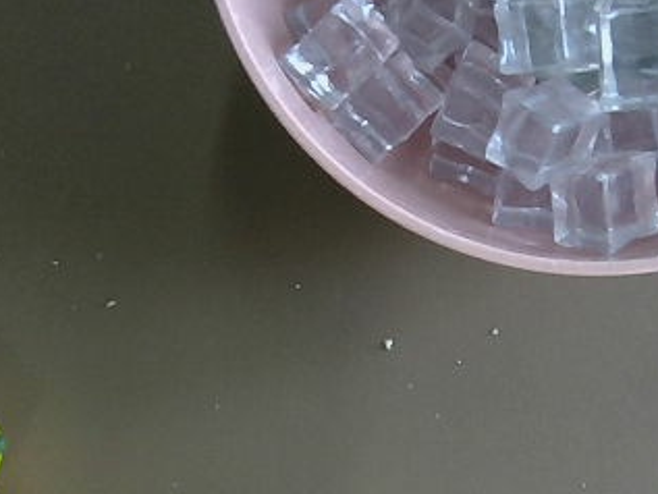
range to the point at column 594, row 123 = 252 mm
the point at column 125, row 152 to the point at column 167, row 250 straight line = 37 mm
lens-to-point at column 167, row 250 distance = 347 mm
the point at column 306, row 304 z-depth = 340 mm
the point at column 374, row 285 z distance from camera = 337 mm
